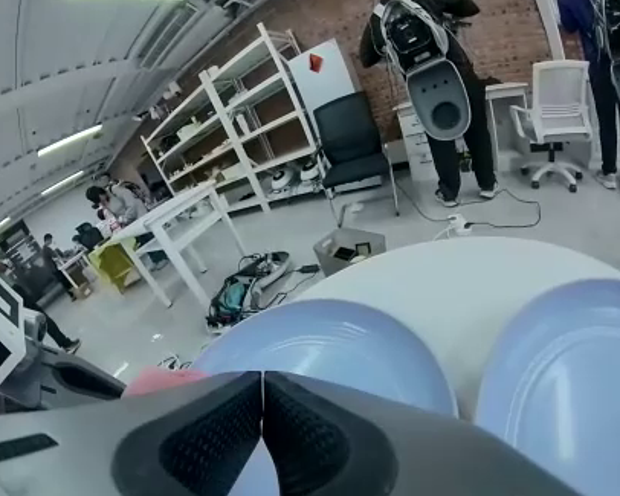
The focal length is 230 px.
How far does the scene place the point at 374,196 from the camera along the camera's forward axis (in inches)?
89.47

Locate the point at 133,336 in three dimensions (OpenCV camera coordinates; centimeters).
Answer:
(-148.4, 76.4, 154.6)

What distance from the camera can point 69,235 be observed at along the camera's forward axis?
3.750 meters

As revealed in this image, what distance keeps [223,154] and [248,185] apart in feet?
2.046

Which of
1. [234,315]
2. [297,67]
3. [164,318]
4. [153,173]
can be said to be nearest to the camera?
[234,315]

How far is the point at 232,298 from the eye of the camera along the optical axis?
138.3cm

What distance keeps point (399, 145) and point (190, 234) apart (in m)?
2.440

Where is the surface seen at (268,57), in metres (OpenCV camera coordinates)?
(-0.419, -2.352, 2.387)

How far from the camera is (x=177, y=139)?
330.4cm

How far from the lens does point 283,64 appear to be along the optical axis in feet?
6.529

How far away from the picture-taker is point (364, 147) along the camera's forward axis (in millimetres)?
1863

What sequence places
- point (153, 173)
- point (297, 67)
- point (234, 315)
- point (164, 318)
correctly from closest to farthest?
point (234, 315)
point (164, 318)
point (297, 67)
point (153, 173)

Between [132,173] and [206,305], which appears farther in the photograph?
[132,173]

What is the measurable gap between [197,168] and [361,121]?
2993 mm

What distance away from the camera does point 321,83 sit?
198.2cm

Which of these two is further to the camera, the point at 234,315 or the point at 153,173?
the point at 153,173

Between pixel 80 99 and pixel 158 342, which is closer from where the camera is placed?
pixel 158 342

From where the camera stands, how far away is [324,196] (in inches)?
108.65

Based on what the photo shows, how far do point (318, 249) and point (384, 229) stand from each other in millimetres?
609

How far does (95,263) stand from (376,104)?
3792 mm

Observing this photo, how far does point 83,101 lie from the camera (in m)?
2.264

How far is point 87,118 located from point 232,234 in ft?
14.124

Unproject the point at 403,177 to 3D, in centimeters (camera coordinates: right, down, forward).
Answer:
(100.7, -74.0, 241.9)
